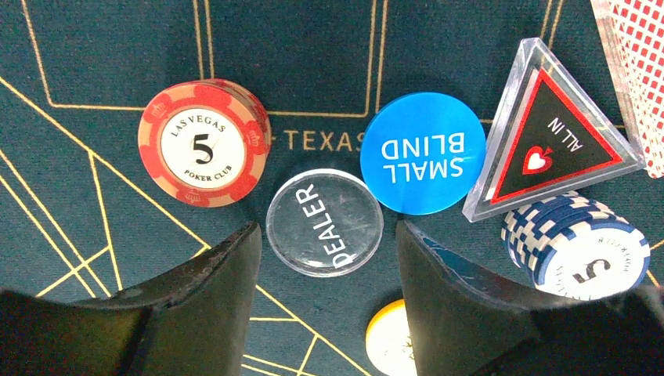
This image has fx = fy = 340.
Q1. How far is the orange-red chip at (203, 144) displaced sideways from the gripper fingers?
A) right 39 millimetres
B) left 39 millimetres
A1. B)

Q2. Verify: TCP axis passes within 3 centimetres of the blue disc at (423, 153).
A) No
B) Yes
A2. A)

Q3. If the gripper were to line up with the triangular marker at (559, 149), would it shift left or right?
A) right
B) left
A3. A)

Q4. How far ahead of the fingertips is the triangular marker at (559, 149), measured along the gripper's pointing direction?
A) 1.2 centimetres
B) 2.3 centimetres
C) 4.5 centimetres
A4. A)

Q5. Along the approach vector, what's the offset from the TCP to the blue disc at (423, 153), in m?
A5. 0.013 metres.

